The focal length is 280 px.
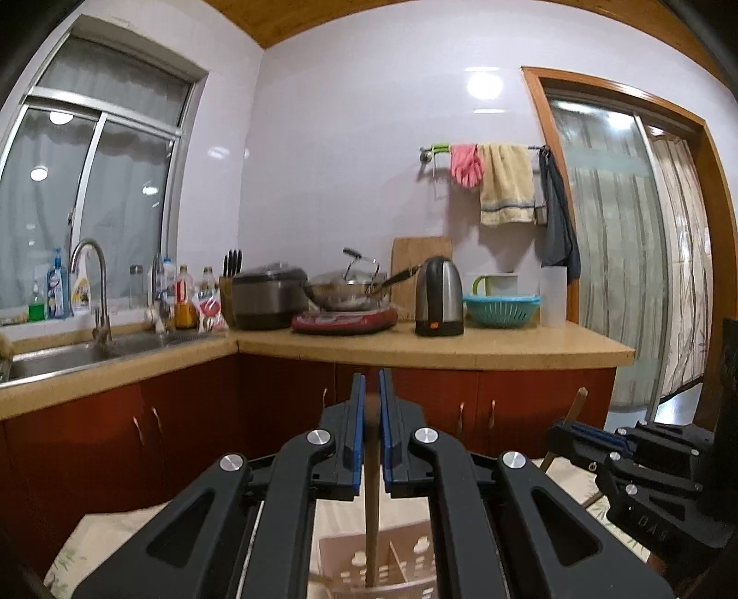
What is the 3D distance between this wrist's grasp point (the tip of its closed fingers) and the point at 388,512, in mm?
371

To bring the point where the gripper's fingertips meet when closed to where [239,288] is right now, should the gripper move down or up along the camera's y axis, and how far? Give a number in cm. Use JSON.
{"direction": "up", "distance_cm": 11.5}

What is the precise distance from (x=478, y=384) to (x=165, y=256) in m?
1.465

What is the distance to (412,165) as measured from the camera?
1157mm

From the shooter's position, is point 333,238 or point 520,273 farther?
point 333,238

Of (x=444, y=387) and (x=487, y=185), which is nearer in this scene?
(x=444, y=387)

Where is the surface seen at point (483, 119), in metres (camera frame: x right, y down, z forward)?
(0.525, -0.893, 1.021)

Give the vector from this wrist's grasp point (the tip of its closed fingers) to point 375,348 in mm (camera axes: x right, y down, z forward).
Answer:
(10, 58, 551)

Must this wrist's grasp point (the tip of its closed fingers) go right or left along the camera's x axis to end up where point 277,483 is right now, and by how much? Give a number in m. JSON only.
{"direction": "left", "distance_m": 0.022}

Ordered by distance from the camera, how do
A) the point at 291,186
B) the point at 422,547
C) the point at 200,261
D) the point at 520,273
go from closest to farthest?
1. the point at 422,547
2. the point at 520,273
3. the point at 200,261
4. the point at 291,186

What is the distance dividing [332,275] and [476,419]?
62.4 centimetres

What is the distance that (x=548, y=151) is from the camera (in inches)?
34.59

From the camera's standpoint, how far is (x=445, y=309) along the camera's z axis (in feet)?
2.528

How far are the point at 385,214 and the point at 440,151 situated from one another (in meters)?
0.381

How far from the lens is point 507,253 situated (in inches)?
41.73

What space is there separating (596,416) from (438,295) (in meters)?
0.556

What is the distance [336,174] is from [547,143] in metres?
1.031

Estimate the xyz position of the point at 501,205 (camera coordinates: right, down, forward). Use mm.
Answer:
(505, -404, 958)

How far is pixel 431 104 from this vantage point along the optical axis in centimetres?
109.2

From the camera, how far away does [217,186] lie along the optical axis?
4.347 feet

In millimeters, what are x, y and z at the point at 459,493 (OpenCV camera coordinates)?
(21, 43, 53)

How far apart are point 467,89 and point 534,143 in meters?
0.436

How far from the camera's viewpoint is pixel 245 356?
0.834 m

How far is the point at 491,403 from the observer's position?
1.959ft

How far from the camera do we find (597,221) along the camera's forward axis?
42.42 inches

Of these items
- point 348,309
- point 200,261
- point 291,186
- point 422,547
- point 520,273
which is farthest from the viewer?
point 291,186

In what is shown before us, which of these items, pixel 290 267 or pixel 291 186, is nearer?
pixel 290 267
